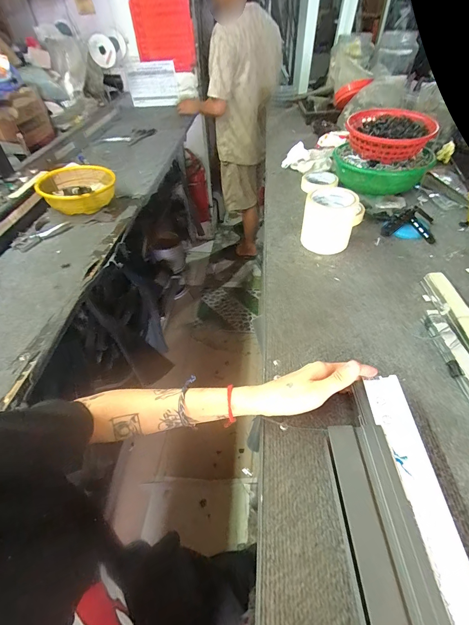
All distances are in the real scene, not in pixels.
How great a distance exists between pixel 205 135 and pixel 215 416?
6.848ft

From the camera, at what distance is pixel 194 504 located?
119.3 centimetres

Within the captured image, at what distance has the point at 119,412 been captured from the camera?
0.343m

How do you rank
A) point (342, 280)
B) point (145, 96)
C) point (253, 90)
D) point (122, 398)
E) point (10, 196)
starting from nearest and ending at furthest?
point (122, 398), point (342, 280), point (10, 196), point (253, 90), point (145, 96)

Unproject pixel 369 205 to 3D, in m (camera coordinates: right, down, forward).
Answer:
(0.318, -0.251, 0.698)

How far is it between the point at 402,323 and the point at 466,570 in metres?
0.296

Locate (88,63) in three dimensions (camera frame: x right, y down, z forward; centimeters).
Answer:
(-69.2, -118.5, 141.2)

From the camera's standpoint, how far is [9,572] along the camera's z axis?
188mm

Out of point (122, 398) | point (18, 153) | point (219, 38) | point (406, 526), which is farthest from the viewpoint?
point (219, 38)

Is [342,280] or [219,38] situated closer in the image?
[342,280]

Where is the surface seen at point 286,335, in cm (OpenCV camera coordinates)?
(7.8, 3.5, 44.6)

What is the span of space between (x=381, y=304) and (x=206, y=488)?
3.645ft

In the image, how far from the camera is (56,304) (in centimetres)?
64.9

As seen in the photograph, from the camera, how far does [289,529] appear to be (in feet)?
0.934

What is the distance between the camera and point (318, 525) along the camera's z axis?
287 mm

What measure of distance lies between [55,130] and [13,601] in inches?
58.18

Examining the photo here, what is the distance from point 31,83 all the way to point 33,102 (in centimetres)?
5.7

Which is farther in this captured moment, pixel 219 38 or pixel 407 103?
pixel 219 38

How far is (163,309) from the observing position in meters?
1.707

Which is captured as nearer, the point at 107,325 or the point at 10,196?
the point at 10,196

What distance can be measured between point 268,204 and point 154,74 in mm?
1519

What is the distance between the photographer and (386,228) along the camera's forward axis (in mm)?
612

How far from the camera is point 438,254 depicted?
1.850ft
